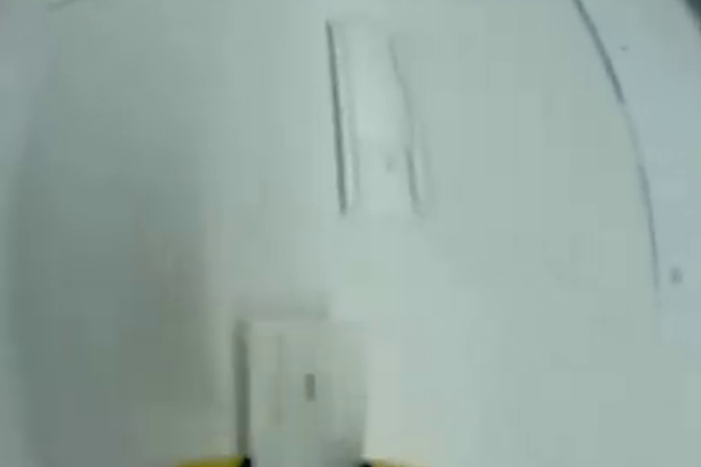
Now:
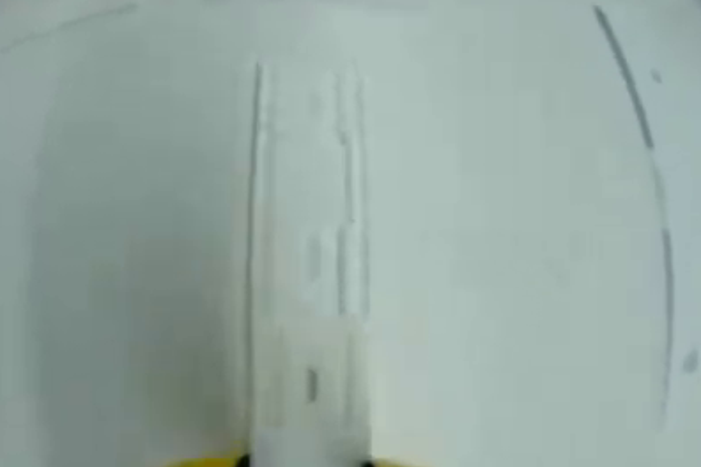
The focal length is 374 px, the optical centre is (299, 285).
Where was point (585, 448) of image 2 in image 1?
[605, 338]
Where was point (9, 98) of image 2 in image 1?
[79, 48]
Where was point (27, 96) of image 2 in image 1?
[101, 45]
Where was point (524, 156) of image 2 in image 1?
[528, 105]
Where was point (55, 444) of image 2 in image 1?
[143, 363]
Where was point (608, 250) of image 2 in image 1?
[598, 178]
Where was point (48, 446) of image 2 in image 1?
[134, 367]
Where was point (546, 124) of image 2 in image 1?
[540, 83]
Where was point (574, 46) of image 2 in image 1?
[556, 25]
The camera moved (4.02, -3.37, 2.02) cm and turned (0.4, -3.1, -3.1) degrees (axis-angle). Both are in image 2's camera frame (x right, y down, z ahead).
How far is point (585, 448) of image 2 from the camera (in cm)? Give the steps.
Same point in image 1: (605, 338)
Lens distortion: too large to triangulate
Estimated depth: about 11.5 cm
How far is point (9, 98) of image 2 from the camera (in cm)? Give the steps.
Same point in image 1: (79, 48)
Lens distortion: too large to triangulate
Estimated depth: about 11.6 cm
